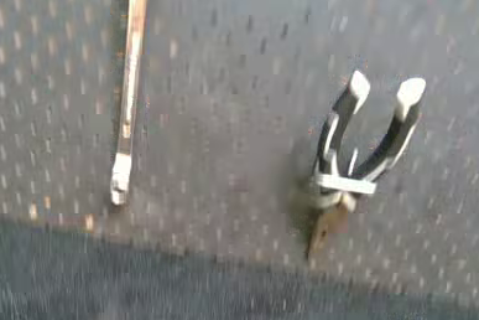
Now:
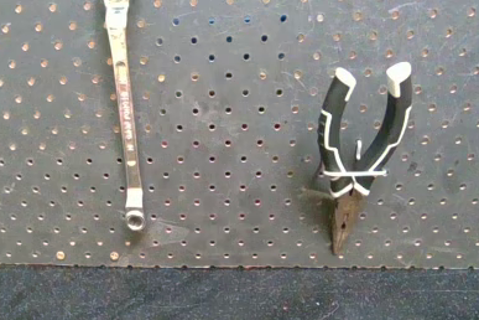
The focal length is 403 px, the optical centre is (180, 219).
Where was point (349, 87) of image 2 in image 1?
[359, 99]
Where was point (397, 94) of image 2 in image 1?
[404, 117]
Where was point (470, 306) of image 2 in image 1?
out of view
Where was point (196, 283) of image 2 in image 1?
[168, 264]
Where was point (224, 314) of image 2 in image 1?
[192, 300]
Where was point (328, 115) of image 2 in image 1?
[334, 122]
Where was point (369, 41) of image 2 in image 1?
[384, 58]
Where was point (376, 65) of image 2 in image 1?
[386, 83]
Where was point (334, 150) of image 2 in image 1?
[333, 155]
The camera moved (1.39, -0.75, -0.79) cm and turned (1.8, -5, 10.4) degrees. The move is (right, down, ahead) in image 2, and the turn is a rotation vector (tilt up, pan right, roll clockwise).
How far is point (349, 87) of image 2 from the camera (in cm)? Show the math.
Match in image 1: (359, 99)
Lens distortion: small
Corrected for the turn = (359, 99) rotated by (-1.8, 5, -10.4) degrees = (376, 74)
Parallax in x = 376 - 349 = 27 px
Pixels from centre = 376 - 180 = 196 px
Depth = (focal length · move right - pixels from centre · move ahead) / parallax = (403 · 1.39 - 196 · (-0.79)) / 27 = (560.17 - (-154.84)) / 27 = 715.01 / 27 = 26.5 cm
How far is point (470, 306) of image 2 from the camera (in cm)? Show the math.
Match in image 1: out of view, so can't triangulate
Depth by eye ≈ 31.8 cm
